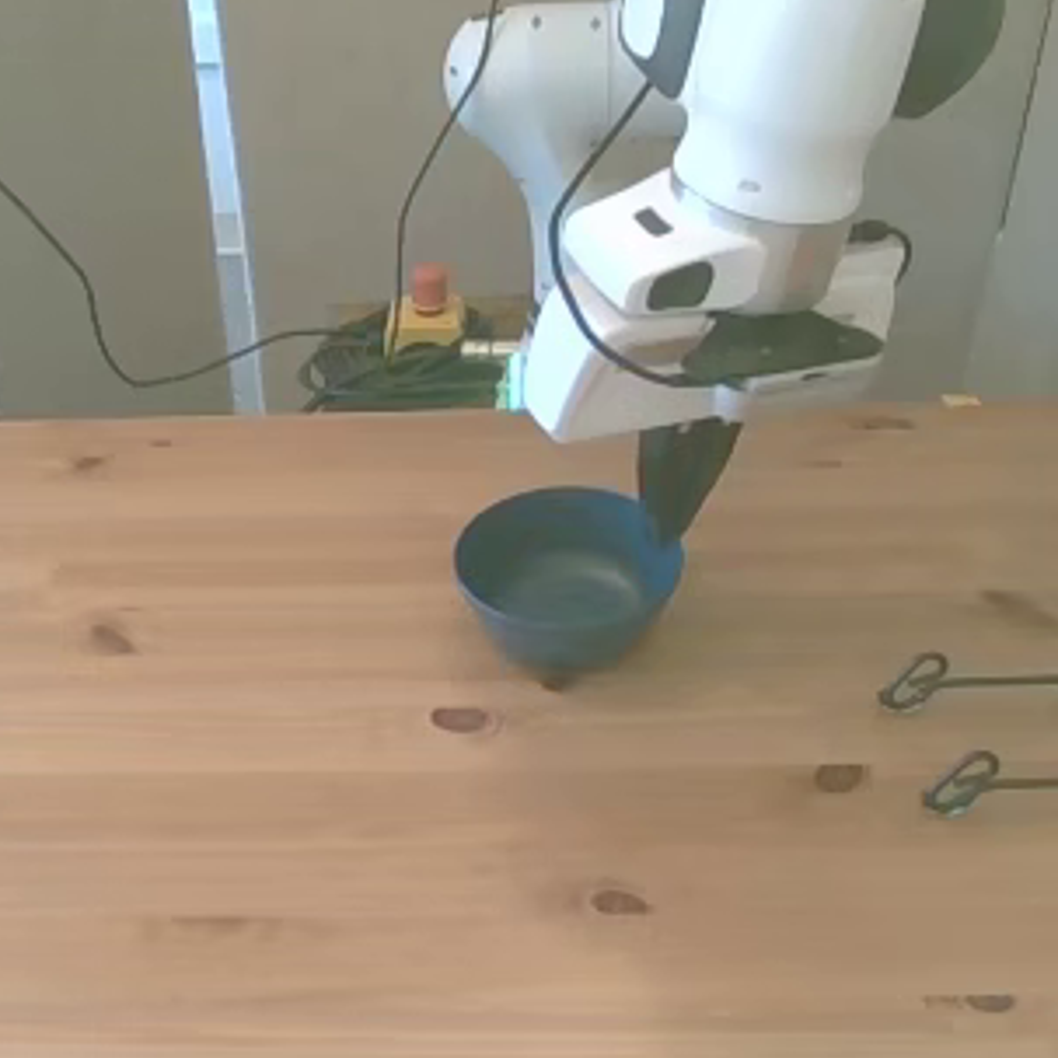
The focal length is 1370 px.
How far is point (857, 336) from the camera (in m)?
0.709
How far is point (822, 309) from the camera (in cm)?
68.5
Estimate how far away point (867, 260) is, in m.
0.689
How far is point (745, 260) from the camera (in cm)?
61.3
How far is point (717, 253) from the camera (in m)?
0.611
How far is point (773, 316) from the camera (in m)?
0.654
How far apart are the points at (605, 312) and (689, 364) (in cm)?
6.7
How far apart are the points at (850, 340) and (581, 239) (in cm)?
17.0
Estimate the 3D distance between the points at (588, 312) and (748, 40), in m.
0.135
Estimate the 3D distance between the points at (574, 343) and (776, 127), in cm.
12.8
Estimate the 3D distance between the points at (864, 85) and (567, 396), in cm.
18.4
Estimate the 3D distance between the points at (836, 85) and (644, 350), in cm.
14.9
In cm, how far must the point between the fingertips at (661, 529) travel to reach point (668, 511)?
2.8
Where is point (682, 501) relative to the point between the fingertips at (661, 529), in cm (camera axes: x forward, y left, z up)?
-2.6, -0.6, 1.6
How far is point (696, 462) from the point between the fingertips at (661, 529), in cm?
5.7
